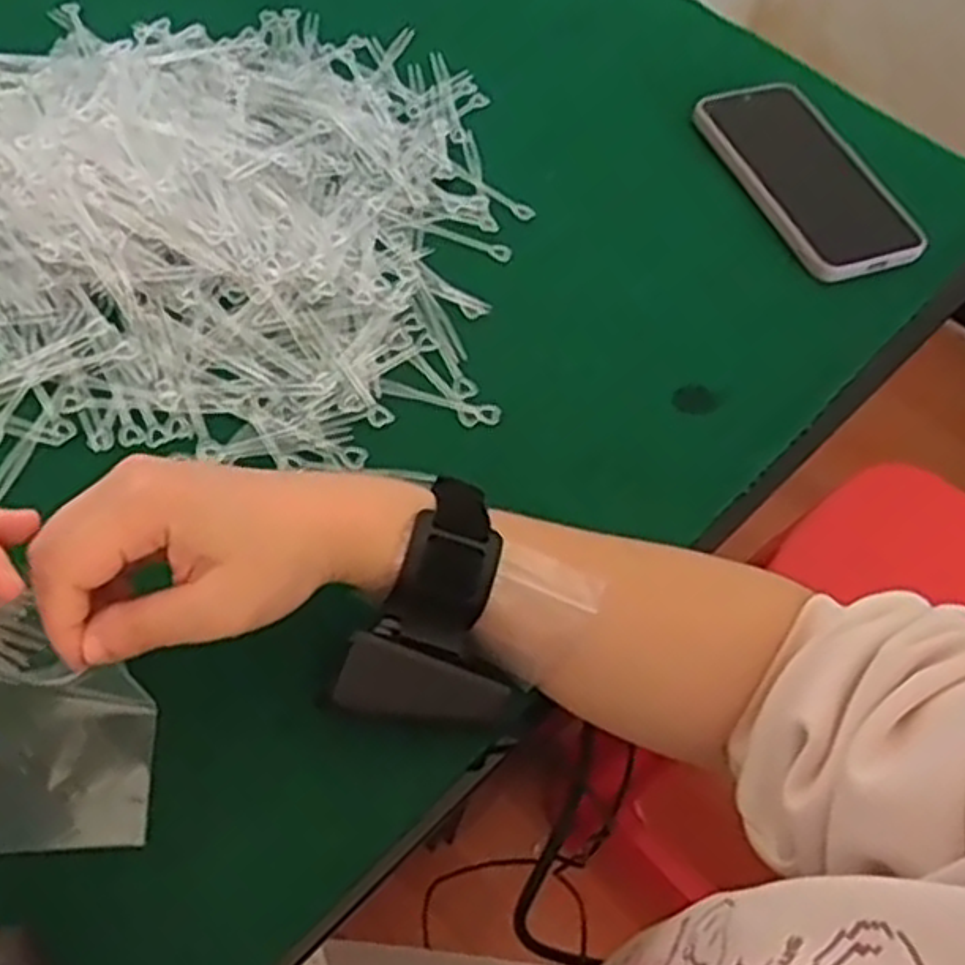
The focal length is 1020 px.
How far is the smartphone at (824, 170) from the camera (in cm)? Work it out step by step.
Edges: (726, 90), (878, 272)
Physical span across the line of sight ≈ 14.7 cm
Span in the image = √((878 − 726)² + (272 − 90)²) = 237 px
Distance = focal length × physical span ÷ span in the image = 1020 × 14.7 ÷ 237 = 63.3 cm
